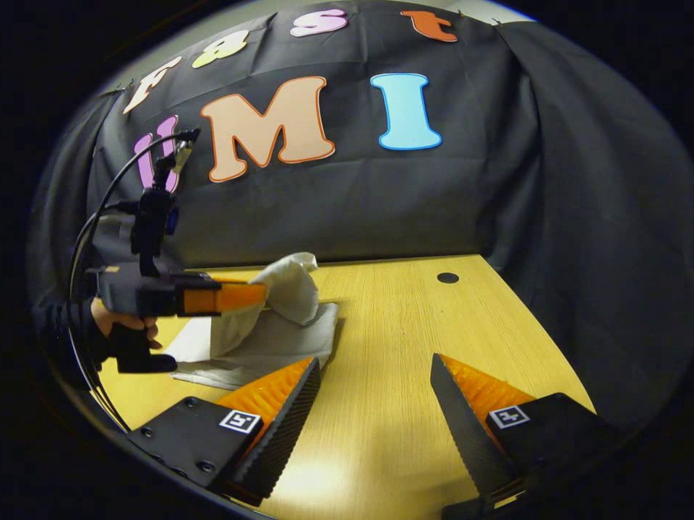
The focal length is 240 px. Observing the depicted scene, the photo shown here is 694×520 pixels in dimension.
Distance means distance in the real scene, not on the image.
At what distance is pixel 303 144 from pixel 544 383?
77.8 centimetres

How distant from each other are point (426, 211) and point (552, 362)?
512 millimetres

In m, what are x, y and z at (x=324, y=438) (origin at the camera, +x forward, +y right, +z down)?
(0.208, -0.037, 0.251)

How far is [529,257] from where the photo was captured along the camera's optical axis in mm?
587

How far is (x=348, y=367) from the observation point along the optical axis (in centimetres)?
32.8

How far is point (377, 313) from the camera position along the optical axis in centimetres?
45.5

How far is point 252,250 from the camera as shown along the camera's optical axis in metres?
0.727

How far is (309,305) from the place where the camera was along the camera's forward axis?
0.385m

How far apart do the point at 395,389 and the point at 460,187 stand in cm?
55.8

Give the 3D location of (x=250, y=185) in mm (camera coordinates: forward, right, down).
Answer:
(617, -290, -249)

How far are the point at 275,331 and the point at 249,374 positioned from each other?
0.104m

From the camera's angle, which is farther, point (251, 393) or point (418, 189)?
point (418, 189)

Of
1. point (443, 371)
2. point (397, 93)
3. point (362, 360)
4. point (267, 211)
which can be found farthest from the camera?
point (267, 211)

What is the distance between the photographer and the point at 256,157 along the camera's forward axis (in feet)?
1.865

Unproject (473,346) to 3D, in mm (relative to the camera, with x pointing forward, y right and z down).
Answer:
(317, 205, 162)

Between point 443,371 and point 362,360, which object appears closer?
point 443,371

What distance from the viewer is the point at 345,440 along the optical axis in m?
0.203

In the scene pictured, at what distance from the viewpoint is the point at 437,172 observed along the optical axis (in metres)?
0.539

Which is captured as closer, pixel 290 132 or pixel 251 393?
pixel 251 393

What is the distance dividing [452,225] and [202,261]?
88.2 cm

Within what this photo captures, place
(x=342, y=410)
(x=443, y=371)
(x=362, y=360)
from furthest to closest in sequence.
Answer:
(x=362, y=360)
(x=342, y=410)
(x=443, y=371)

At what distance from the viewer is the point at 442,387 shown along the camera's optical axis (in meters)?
0.112

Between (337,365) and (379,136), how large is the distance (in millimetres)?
599
